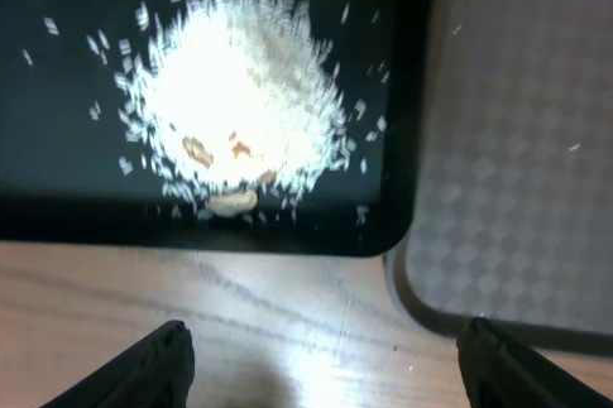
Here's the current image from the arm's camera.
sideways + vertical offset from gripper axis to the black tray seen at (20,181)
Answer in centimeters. 17.2 cm left, then 2.3 cm down
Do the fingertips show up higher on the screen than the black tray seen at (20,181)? no
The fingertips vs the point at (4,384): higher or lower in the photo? higher
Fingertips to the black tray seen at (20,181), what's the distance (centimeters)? approx. 22.3 cm
